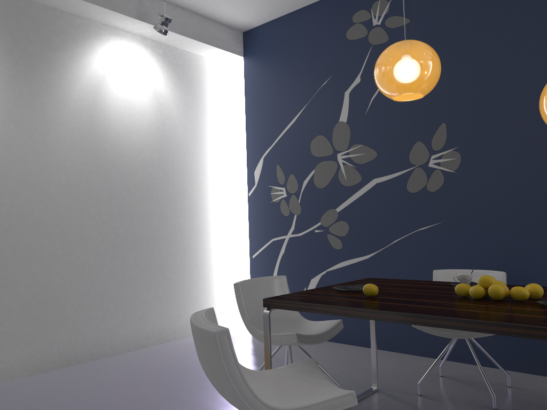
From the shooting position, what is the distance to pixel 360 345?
4527 millimetres

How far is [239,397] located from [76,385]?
2480 millimetres

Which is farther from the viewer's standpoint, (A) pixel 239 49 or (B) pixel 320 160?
(A) pixel 239 49

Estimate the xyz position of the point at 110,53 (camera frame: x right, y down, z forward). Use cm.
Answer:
(-160, -149, 465)

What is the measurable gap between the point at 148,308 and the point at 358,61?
3.22 metres

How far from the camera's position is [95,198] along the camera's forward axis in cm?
445

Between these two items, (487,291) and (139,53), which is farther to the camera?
(139,53)

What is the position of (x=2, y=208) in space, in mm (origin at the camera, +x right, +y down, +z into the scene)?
(-2196, 28, 3838)

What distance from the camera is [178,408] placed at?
122 inches

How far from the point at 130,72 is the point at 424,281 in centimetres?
351

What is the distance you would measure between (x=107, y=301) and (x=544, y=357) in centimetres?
371

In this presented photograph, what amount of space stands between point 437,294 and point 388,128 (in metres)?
2.23

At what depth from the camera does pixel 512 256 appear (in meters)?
3.66

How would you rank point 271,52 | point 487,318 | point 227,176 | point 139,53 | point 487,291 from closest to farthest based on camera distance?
point 487,318 → point 487,291 → point 139,53 → point 271,52 → point 227,176

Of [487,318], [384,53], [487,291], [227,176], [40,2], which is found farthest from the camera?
[227,176]

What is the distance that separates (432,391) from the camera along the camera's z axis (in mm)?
3261

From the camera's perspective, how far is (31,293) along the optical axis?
156 inches

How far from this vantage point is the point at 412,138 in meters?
4.21

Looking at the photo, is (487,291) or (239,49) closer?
(487,291)

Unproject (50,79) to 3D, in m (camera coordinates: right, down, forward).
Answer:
(-1.97, -1.11, 4.19)

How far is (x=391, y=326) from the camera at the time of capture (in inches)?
170

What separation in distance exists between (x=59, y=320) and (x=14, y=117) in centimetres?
177

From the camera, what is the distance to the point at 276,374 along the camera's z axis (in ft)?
7.23
